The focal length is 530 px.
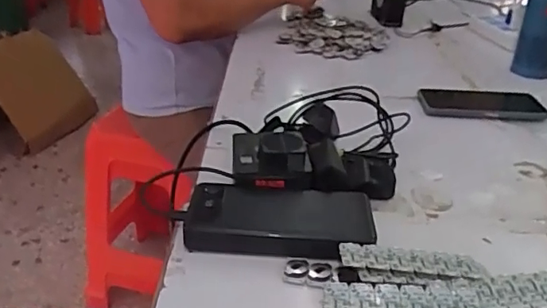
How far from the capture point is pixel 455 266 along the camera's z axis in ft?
1.32

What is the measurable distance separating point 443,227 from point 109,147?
934mm

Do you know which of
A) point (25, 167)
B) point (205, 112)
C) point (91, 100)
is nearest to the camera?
point (205, 112)

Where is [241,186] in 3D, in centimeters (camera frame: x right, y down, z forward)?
(-2.9, 3.0, 47.7)

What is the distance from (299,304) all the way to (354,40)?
68.1 cm

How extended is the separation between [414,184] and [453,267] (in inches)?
6.70

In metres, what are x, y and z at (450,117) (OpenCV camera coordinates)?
(0.236, -0.048, 0.702)

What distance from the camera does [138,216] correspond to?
1.71 meters

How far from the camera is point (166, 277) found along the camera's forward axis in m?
0.40

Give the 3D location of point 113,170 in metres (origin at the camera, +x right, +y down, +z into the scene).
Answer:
(-0.386, 0.039, 1.269)

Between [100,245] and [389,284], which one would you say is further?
[100,245]

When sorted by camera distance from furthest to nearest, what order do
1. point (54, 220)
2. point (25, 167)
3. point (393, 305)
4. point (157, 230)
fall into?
point (25, 167) > point (54, 220) > point (157, 230) > point (393, 305)

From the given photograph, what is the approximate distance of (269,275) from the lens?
40.7 centimetres

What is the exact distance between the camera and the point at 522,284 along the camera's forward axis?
1.292 ft

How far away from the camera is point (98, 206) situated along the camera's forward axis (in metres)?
1.34

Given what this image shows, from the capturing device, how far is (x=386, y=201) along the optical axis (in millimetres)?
512

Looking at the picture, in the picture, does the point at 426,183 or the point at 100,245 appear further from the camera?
the point at 100,245

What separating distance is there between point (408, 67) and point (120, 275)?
2.950 feet

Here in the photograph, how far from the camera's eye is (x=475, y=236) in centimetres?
46.7

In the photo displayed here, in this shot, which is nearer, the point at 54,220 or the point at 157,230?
the point at 157,230

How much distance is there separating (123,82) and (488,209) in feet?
2.84

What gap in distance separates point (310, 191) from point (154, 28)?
2.161ft

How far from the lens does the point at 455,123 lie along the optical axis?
2.297 ft
